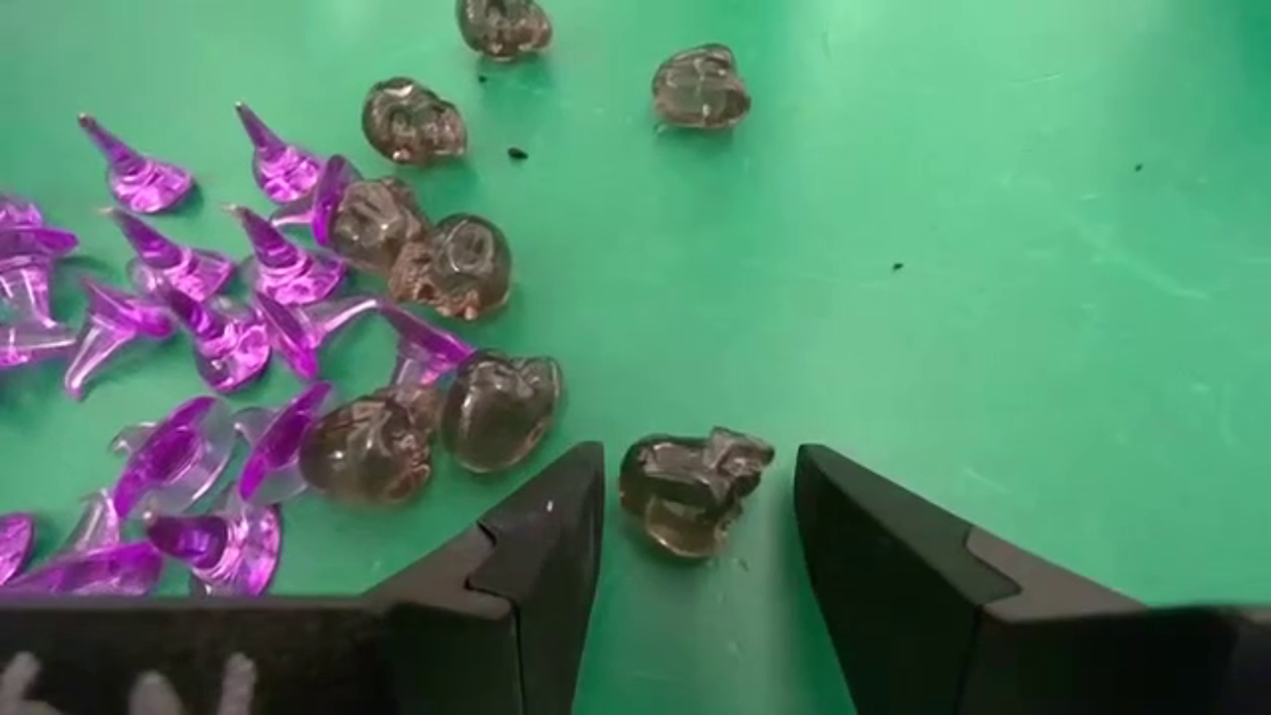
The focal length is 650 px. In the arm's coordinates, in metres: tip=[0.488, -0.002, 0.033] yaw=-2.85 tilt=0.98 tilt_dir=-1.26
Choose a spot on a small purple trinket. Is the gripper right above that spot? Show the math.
Small purple trinket: at (151, 185)
Spot straight below the gripper: (703, 469)
Error right in the picture ≈ -0.128 m
Error up in the picture ≈ 0.074 m
Picture right, in the arm's axes = (cos(yaw), sin(yaw)) = (cos(-2.85), sin(-2.85)) = (-0.958, -0.287)
Picture up, in the arm's axes = (-sin(yaw), cos(yaw)) = (0.287, -0.958)
Move = error right * picture right + error up * picture up = -0.128 * (-0.958, -0.287) + 0.074 * (0.287, -0.958) = (0.144, -0.034) m
Target = tip + move = (0.488, -0.002) + (0.144, -0.034) = (0.632, -0.036) m
Length of the move = sqrt(0.144^2 + (-0.034)^2) = 0.148 m
Lined up (within 0.02 m)? 0.148 >= 0.02, so no
